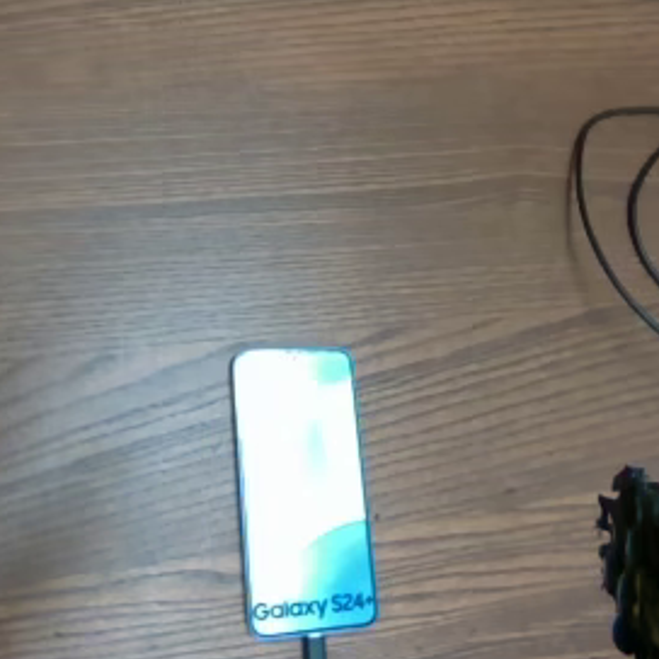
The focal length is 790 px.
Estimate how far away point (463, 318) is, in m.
0.524
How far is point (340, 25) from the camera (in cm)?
57.2
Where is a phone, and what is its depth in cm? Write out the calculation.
Pixel: (296, 408)
Edge pixels: (241, 495), (364, 486)
Apparent size = √((364 - 241)² + (495 - 486)²) = 123 px
Physical size ≈ 7.4 cm
Distance = focal length × physical size / apparent size = 790 × 7.4 / 123 = 47.5 cm
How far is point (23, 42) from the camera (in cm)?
51.0
